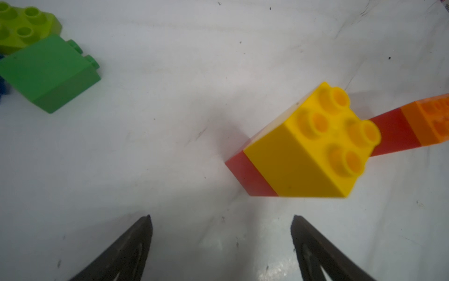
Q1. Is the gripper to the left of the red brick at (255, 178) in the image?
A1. yes

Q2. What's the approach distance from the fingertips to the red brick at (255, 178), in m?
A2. Approximately 0.010 m.

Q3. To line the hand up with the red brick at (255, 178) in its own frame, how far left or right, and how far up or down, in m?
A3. Right: 0.019 m / up: 0.026 m.

